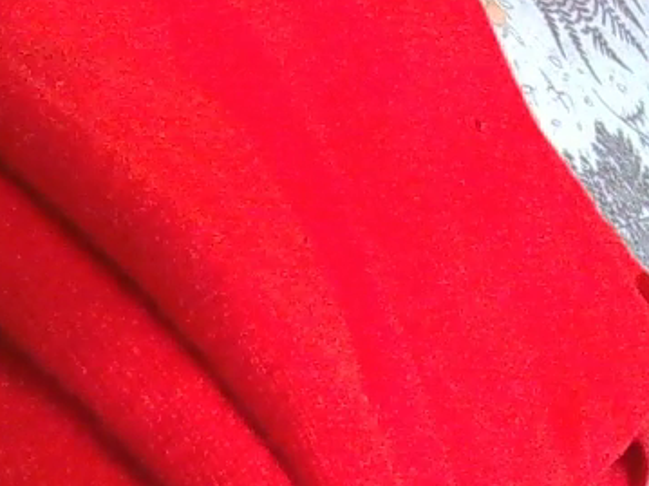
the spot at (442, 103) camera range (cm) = 22.4
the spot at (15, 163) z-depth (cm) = 8.7
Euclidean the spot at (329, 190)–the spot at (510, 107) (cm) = 10.5
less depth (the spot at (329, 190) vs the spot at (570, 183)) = spot at (329, 190)
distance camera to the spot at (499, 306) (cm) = 20.6
